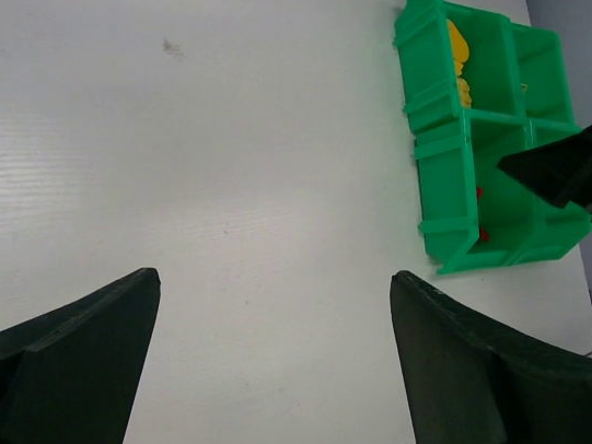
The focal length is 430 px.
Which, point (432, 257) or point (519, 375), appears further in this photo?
point (432, 257)

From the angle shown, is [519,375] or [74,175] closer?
[519,375]

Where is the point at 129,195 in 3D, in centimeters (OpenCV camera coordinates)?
(-13.9, -2.2, 35.4)

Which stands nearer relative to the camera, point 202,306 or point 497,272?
point 202,306

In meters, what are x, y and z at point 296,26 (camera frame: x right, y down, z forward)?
(0.000, -0.213, 0.468)

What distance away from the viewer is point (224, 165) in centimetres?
40.1

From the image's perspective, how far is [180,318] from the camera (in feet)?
1.18

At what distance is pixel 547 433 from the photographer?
6.0 centimetres

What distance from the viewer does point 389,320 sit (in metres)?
0.47

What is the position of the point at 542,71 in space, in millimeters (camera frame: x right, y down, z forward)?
(347, -212, 607)

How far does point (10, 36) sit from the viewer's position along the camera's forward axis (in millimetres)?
326

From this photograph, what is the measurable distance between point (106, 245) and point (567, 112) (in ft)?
1.97

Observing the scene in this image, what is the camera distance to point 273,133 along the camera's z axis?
433 millimetres

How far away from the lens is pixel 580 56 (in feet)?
2.31

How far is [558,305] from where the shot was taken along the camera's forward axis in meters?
0.64

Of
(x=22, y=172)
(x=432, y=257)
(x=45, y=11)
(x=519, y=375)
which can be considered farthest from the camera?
(x=432, y=257)

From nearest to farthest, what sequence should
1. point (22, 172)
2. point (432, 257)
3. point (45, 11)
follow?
point (22, 172)
point (45, 11)
point (432, 257)

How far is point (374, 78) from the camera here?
515 millimetres

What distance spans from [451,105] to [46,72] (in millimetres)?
395

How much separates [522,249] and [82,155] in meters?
0.50

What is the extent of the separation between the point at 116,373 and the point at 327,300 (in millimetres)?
335

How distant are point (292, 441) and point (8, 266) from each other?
28.3cm

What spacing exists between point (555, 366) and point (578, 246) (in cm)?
75.4
